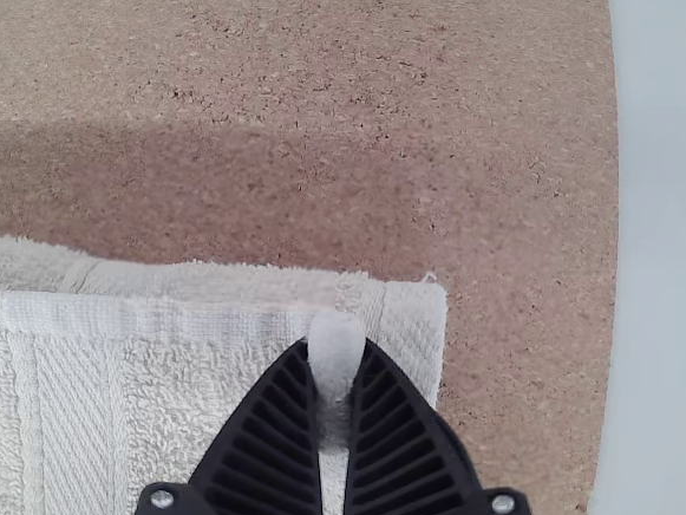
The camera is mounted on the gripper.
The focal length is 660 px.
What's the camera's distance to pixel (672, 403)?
about 16.8 cm
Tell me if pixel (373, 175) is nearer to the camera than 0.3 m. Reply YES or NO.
YES
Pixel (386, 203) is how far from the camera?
about 17.1 cm
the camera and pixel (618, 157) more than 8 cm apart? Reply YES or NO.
YES
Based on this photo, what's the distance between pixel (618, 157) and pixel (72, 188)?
about 15.9 cm
